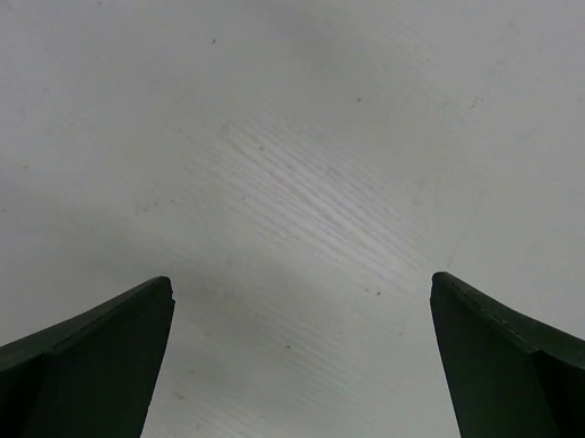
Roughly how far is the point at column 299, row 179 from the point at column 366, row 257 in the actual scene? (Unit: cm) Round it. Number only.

6

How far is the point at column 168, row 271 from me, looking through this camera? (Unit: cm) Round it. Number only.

24

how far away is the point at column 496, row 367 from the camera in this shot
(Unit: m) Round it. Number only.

0.09

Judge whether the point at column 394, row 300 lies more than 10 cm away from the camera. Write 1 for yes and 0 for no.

1

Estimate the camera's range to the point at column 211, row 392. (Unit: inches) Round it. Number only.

10

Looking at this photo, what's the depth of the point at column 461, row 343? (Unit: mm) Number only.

113

